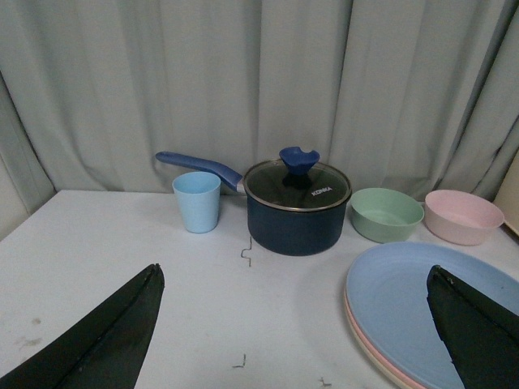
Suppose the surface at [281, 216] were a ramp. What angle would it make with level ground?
80°.

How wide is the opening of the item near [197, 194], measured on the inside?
6.8 cm.

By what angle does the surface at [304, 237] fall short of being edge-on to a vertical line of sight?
6°.

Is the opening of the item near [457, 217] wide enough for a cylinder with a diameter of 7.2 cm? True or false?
True.

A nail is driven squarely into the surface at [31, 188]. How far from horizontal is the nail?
1°.

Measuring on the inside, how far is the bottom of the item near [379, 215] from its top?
4.0 cm.

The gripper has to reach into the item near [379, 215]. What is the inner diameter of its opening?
11.4 cm.

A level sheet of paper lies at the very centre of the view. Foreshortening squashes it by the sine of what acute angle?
29°.

